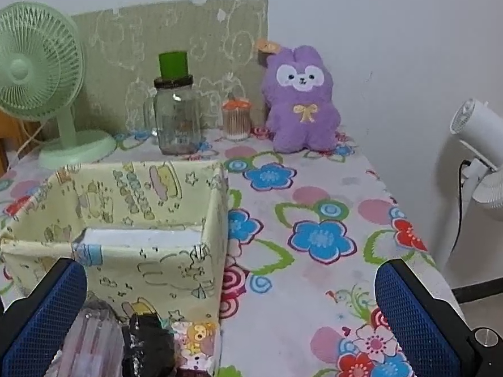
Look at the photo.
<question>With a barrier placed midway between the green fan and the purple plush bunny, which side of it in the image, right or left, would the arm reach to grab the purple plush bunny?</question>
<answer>right</answer>
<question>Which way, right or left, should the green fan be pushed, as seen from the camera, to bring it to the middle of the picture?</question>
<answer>right</answer>
